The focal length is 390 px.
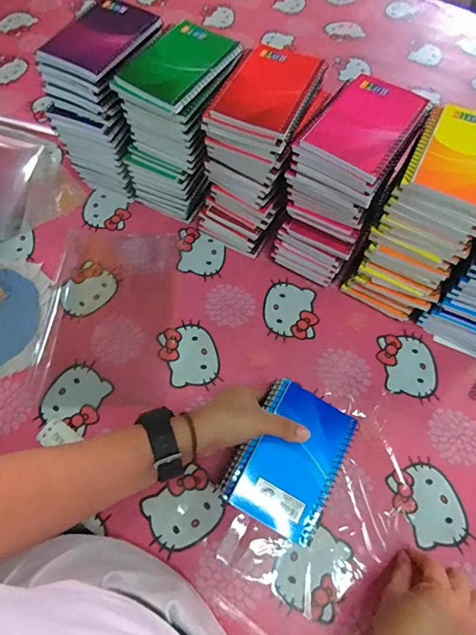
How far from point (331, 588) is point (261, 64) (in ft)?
1.840

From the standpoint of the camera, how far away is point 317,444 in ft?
1.270

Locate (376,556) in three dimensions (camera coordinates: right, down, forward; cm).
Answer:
(14.3, 24.6, 40.0)

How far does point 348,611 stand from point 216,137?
19.80 inches

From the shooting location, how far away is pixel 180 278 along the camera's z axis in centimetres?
54.1

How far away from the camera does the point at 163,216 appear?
1.909 feet

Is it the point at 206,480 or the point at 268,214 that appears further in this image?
the point at 268,214

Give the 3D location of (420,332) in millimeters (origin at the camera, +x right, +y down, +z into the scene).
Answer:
(241, 20, 513)

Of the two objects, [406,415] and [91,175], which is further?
[91,175]

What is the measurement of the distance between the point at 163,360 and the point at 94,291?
0.466ft

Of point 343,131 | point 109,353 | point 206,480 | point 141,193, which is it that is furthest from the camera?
point 141,193

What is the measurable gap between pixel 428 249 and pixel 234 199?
0.239 meters

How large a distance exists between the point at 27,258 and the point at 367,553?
56.1 centimetres

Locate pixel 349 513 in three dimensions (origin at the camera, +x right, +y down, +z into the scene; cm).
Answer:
(12.1, 21.2, 42.0)

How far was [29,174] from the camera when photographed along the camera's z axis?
608 mm

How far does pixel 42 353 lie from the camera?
19.17 inches

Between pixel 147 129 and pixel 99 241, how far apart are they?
179 mm

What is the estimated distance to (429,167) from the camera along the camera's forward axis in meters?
0.369

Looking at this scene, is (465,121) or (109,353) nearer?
(465,121)

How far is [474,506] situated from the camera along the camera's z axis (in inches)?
16.81

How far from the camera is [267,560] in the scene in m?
0.398

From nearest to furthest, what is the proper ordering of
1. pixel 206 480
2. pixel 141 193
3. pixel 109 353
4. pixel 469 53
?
pixel 206 480, pixel 109 353, pixel 141 193, pixel 469 53

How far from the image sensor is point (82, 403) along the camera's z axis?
0.463 meters
